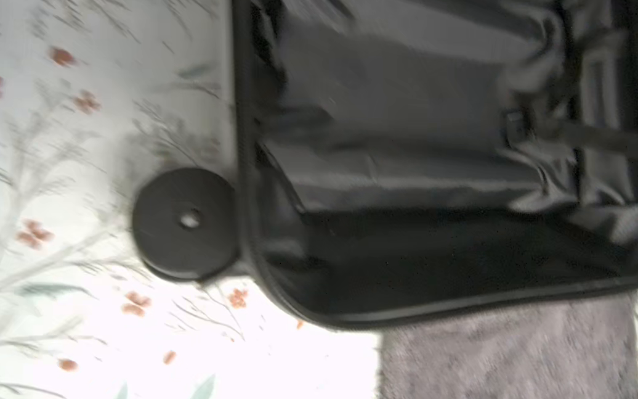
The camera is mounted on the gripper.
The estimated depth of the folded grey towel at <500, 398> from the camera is 12.7 inches.
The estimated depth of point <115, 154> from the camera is 10.8 inches.
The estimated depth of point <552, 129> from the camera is 14.2 inches.
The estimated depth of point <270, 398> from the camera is 11.2 inches.
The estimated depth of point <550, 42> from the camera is 14.8 inches.
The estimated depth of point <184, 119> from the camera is 11.4 inches.
